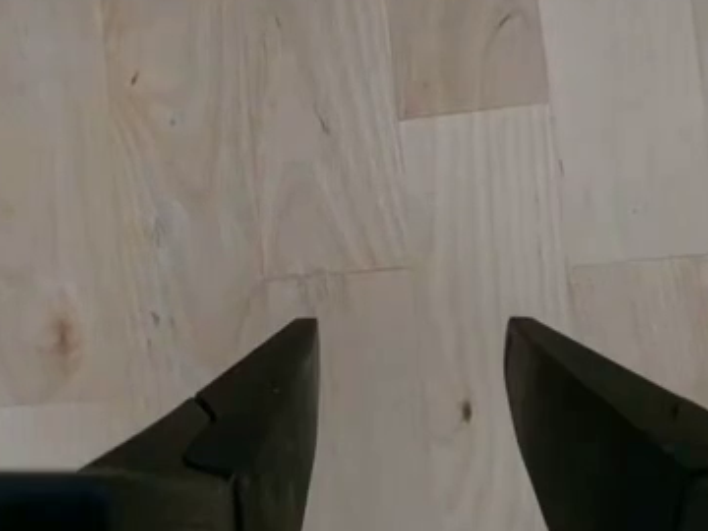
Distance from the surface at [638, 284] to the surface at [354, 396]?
Taking depth into account, the surface at [354, 396] and the surface at [638, 284] are 94 millimetres apart.
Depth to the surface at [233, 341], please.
From the viewpoint of this photo, the surface at [233, 341] is 203 millimetres away.
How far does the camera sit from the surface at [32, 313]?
From where the picture was taken, the surface at [32, 313] is about 207 millimetres away.
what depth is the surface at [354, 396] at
From the look of it, the surface at [354, 396] is 200 millimetres from the camera.
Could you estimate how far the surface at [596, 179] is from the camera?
The camera's distance to the surface at [596, 179] comes out to 197 millimetres.
